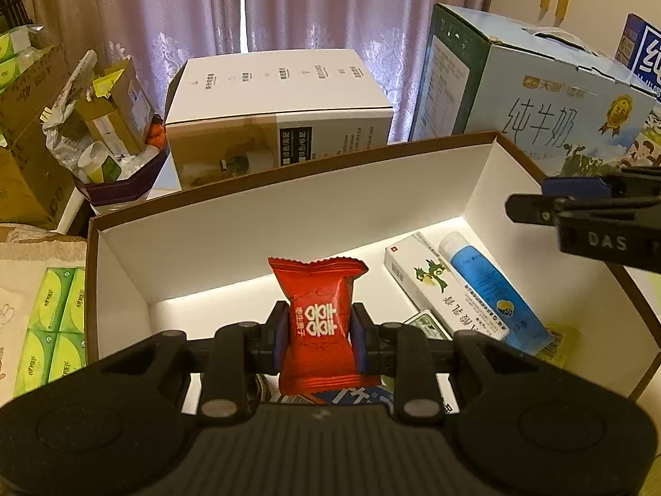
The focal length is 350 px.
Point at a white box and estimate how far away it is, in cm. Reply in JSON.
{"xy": [285, 108], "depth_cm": 25.5}
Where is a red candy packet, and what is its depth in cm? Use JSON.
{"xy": [319, 361], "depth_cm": 13.6}
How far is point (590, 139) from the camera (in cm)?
29.5
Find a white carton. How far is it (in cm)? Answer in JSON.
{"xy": [424, 275], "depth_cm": 28.1}
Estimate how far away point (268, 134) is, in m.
0.261
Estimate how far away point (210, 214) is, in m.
0.232
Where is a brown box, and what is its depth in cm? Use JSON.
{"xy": [117, 118], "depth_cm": 67.1}
